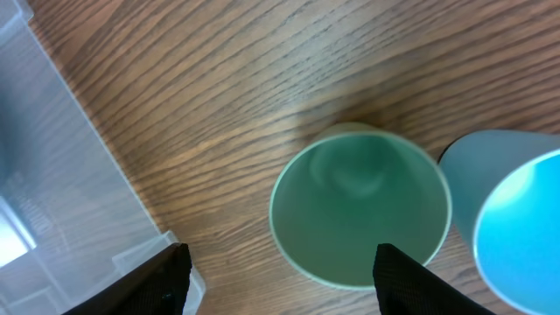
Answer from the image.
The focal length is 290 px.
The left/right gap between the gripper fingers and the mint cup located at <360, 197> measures two inches to the right.
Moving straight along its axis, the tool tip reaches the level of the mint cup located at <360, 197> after four inches.
